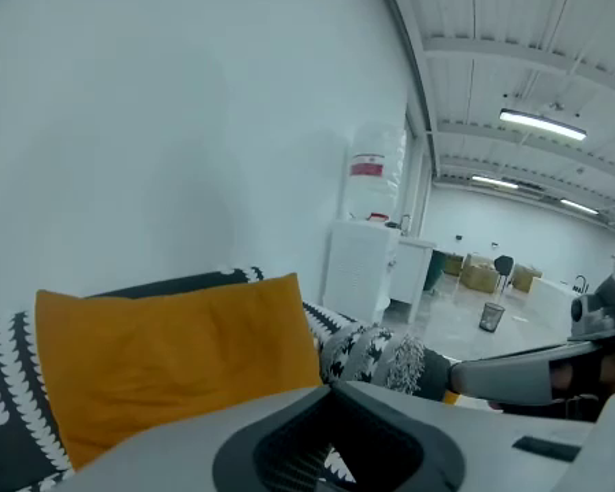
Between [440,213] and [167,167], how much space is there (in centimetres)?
663.1

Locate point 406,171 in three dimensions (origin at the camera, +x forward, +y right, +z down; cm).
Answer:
(328.8, 165.5, -132.6)

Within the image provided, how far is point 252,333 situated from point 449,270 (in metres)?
5.622

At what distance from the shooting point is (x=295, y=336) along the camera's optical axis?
38.4 cm

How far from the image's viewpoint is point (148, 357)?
23.8 cm

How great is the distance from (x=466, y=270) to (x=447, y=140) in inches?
110.57

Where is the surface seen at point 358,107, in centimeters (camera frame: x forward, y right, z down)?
(108.4, 26.7, -80.6)

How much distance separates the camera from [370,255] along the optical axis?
87.9 centimetres

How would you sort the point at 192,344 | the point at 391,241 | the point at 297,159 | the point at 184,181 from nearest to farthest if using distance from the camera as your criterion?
the point at 192,344, the point at 184,181, the point at 297,159, the point at 391,241

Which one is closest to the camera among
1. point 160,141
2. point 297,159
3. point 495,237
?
point 160,141

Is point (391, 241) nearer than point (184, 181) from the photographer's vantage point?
No

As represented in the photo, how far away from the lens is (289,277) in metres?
0.497

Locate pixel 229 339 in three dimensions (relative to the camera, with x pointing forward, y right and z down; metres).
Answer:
(0.318, -0.135, 0.152)

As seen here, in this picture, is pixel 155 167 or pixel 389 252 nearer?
pixel 155 167

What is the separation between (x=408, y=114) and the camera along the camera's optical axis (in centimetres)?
266.9

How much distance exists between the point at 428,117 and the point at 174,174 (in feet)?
12.721

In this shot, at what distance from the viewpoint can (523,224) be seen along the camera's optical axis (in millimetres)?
3992

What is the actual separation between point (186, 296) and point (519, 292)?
6129mm

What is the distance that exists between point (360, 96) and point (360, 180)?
60.4 cm

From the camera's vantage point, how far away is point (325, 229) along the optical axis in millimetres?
1010

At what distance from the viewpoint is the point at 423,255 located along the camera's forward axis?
1648 millimetres

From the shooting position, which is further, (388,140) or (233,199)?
(388,140)

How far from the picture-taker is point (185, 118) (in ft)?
1.427
